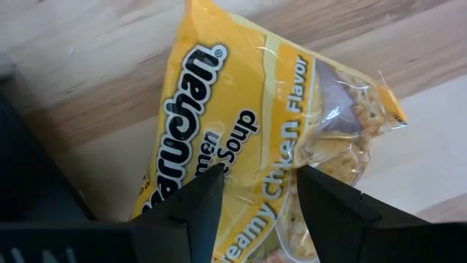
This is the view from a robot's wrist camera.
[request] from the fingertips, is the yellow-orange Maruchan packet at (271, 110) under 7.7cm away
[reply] Yes.
